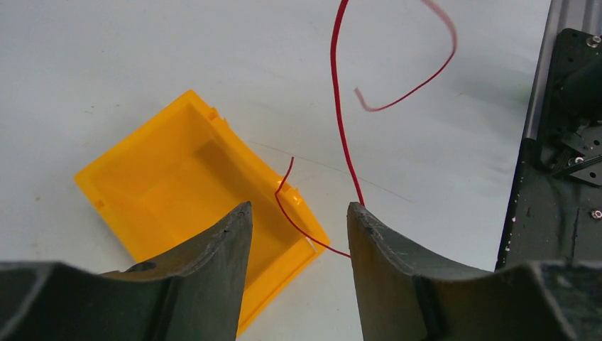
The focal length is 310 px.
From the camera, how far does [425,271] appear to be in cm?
6.9

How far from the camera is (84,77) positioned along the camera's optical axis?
1.176 ft

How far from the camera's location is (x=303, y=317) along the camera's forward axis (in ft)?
0.92

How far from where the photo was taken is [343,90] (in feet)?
1.17

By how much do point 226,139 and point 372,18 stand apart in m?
0.27

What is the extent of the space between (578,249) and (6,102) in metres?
0.63

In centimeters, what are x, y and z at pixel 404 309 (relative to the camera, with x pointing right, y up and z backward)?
(2.2, -3.0, -6.6)

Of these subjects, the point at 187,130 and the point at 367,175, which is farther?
the point at 367,175

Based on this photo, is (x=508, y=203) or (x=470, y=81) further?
(x=470, y=81)

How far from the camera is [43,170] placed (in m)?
0.32

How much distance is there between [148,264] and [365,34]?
38.3cm

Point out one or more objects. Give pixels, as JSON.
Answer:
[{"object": "wire", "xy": [338, 107]}]

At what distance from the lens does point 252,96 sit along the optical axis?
353mm

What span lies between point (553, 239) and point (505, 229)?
47mm

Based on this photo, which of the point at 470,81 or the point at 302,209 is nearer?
the point at 302,209

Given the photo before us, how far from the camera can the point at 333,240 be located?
0.995 feet

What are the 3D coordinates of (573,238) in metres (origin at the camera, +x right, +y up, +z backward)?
(0.273, -0.068, -0.305)

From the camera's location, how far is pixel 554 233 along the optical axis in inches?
12.07
